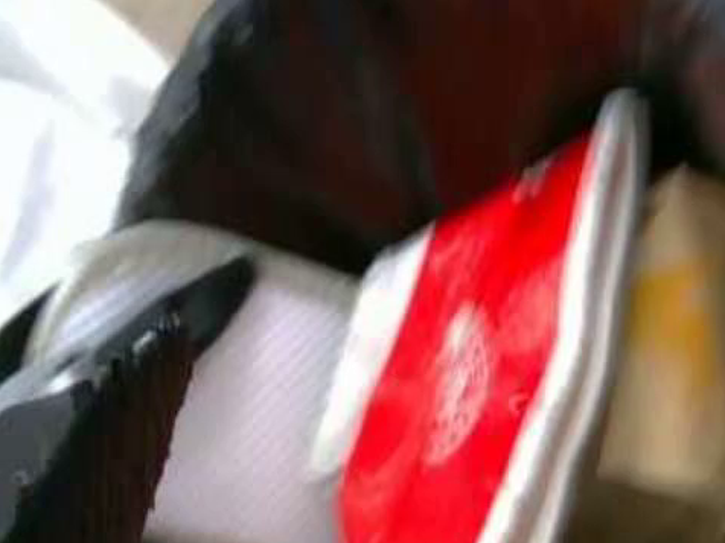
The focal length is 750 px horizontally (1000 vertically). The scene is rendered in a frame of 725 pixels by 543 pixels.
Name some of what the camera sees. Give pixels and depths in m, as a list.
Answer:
- brown paper bag [681,396]: 0.276 m

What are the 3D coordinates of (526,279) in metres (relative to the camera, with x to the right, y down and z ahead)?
(0.066, 0.002, 0.291)

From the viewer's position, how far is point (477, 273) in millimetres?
310

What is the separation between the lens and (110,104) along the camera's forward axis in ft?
1.653

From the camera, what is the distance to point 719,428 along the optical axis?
0.269 metres

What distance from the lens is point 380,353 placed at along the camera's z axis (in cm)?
32.6

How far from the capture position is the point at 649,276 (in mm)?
291

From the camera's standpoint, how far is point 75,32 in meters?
0.515

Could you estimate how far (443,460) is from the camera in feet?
0.937

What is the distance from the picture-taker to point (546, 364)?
0.886 ft

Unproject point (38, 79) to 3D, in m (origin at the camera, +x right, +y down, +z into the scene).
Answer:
(-0.196, -0.087, 0.486)
